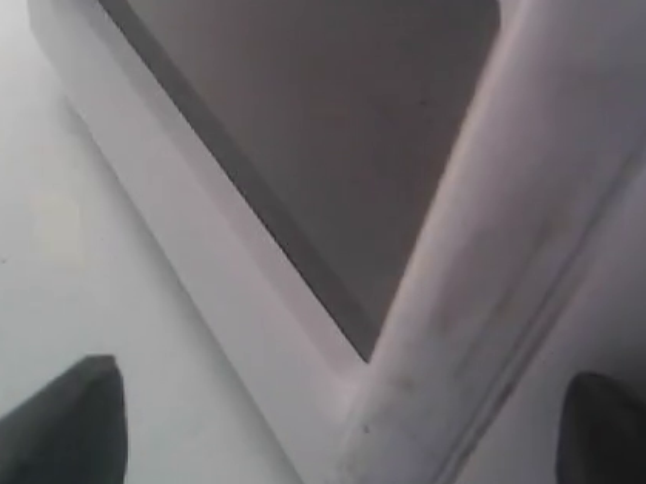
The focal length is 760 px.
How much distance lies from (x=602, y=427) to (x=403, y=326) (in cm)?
3.2

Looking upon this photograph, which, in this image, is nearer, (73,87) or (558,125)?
(558,125)

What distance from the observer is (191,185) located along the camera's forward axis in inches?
11.08

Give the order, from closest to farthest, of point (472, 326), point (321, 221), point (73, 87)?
point (472, 326), point (321, 221), point (73, 87)

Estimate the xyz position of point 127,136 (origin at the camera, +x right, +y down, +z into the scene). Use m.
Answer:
(-0.083, -0.045, 0.326)

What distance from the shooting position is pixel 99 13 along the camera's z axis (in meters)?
0.34

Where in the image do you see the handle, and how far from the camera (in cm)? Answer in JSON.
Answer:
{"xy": [535, 190], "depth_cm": 9.1}

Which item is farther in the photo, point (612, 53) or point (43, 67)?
point (43, 67)

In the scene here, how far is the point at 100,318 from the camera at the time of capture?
12.38 inches

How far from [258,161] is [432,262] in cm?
15.7

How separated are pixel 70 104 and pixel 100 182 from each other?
0.07m

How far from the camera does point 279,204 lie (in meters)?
0.25

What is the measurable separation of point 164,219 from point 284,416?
4.10 inches

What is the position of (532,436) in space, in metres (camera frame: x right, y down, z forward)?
(0.035, 0.033, 0.128)

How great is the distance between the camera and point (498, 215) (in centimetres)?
9.6

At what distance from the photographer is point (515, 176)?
9.2cm

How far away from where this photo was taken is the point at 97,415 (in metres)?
0.10

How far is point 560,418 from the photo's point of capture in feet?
0.39
